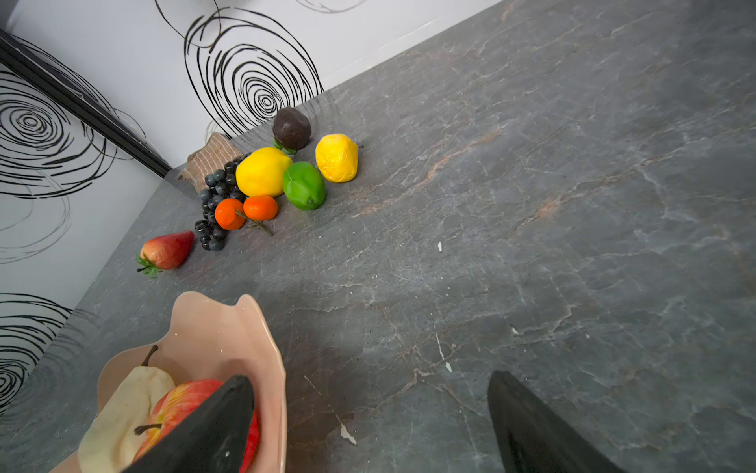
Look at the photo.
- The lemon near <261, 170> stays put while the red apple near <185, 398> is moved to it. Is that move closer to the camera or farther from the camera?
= farther
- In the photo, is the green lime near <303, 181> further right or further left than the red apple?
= right
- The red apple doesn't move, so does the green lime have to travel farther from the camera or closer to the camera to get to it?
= closer
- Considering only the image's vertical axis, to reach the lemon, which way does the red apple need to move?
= up
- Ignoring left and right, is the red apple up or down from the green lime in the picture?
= down
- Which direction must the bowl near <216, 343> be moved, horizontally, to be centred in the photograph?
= right
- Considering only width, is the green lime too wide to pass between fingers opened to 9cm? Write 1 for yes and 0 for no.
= 0
